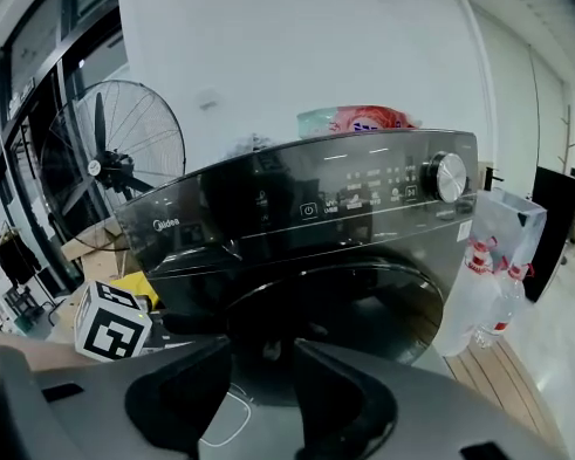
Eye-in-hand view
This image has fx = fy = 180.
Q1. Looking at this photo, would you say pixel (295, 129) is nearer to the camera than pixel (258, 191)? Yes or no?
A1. no

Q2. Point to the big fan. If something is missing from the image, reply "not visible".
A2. (120, 163)

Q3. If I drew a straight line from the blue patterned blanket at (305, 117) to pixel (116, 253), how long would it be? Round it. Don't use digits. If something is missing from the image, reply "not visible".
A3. not visible

